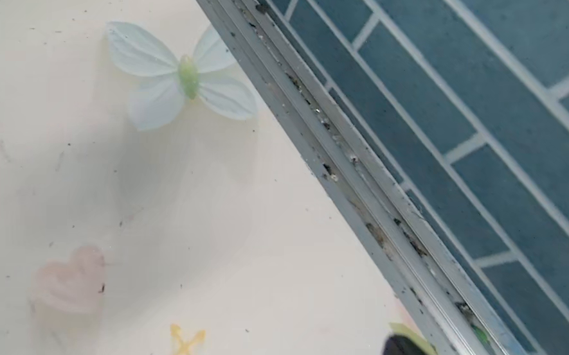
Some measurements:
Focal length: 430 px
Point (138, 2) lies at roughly 29 cm from the camera.
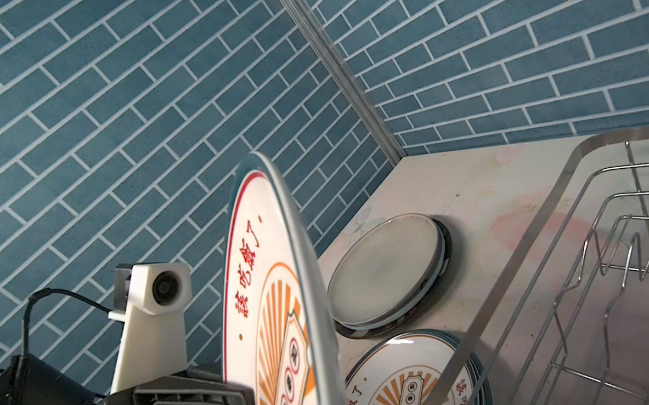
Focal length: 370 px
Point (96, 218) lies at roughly 69 cm from the camera.
